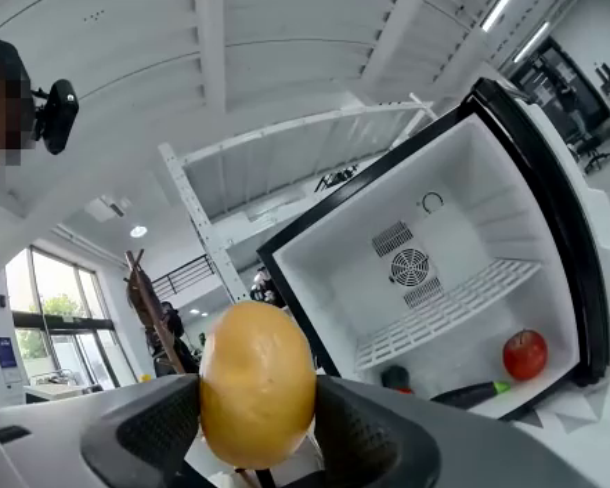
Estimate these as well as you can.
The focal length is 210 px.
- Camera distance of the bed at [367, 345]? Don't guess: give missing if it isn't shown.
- missing
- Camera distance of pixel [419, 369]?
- 41.5 centimeters
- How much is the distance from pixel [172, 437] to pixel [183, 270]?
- 644.5 centimeters
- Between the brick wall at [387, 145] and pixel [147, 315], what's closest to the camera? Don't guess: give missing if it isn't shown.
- missing
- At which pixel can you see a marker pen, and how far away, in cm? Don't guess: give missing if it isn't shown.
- missing
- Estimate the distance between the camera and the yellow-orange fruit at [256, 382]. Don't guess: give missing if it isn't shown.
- 8.3 centimeters
